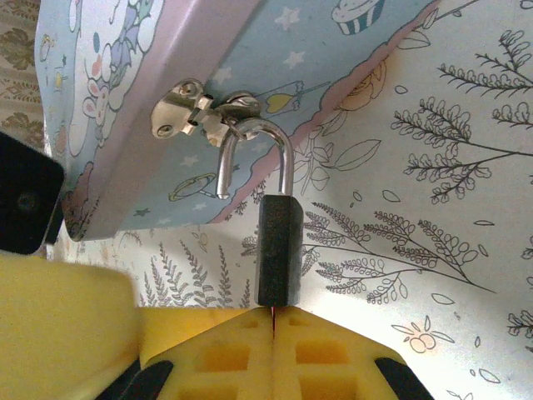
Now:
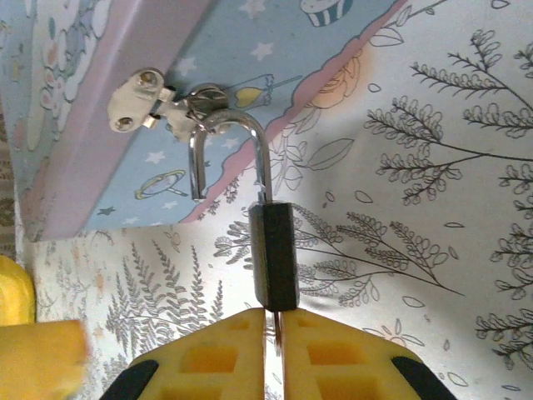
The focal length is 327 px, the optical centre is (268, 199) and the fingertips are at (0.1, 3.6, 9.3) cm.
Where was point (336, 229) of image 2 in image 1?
[364, 228]
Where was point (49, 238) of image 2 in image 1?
[90, 237]
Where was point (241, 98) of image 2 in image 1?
[271, 104]
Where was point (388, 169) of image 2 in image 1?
[416, 169]
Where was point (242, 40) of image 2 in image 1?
[276, 50]
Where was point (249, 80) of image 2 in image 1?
[280, 87]
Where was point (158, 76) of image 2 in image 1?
[198, 85]
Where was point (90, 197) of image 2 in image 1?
[128, 199]
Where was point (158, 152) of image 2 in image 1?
[193, 156]
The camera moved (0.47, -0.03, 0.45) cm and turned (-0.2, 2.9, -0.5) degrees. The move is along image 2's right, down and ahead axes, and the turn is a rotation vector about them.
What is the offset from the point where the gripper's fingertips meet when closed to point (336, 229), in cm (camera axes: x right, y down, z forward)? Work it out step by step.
Match in image 1: (364, 228)
Lens distortion: small
With the camera's turn undone = (364, 228) rotated by (0.2, -2.9, 0.5) degrees = (346, 227)
Shift in x = 346 - 336 = 10 px
Pixels from centre = 346 - 268 = 78 px
Depth = (focal length * move right - pixels from centre * move ahead) / shift = (327 * 0.47 - 78 * 0.45) / 10 = (153.69 - 35.1) / 10 = 118.59 / 10 = 11.9 cm
Right of the camera = (x - centre x) * depth / focal length = (336 - 268) * 11.9 / 327 = 2.5 cm
Down from the camera = (y - centre y) * depth / focal length = (229 - 199) * 11.9 / 327 = 1.1 cm
Offset = (right, down, depth) - fingertips = (2.5, 1.1, 11.9) - (0.1, 3.6, 9.3) = (2.4, -2.5, 2.6) cm
Is that point where the fingertips would close? no
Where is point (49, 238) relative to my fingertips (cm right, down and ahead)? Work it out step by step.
Match in image 1: (90, 237)
Lens distortion: small
With the camera's turn undone = (90, 237) rotated by (0.2, -2.9, 0.5) degrees = (68, 235)
Shift in x = 68 - 49 = 19 px
Pixels from centre = 68 - 268 = -200 px
Depth = (focal length * move right - pixels from centre * move ahead) / shift = (327 * 0.47 - (-200) * 0.45) / 19 = (153.69 - (-90)) / 19 = 243.69 / 19 = 12.8 cm
Right of the camera = (x - centre x) * depth / focal length = (49 - 268) * 12.8 / 327 = -8.6 cm
Down from the camera = (y - centre y) * depth / focal length = (238 - 199) * 12.8 / 327 = 1.5 cm
Offset = (right, down, depth) - fingertips = (-8.6, 1.5, 12.8) - (0.1, 3.6, 9.3) = (-8.7, -2.1, 3.5) cm
Is that point where the fingertips would close? no
